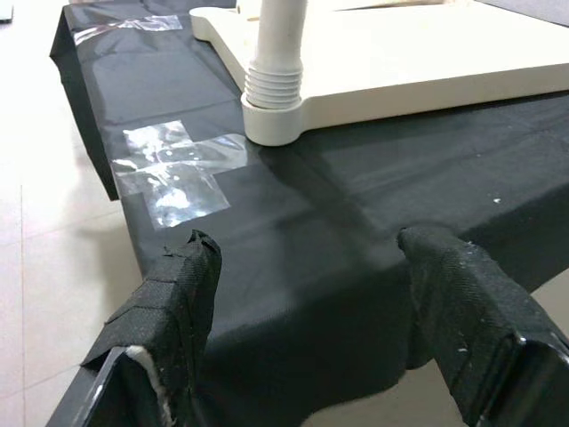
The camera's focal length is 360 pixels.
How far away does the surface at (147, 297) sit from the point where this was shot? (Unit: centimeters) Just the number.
7.0
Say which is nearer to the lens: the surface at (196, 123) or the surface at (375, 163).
surface at (375, 163)
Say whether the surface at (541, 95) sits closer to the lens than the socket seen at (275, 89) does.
No.
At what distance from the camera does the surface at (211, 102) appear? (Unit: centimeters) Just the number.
39.1
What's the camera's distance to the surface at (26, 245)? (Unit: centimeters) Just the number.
110.5
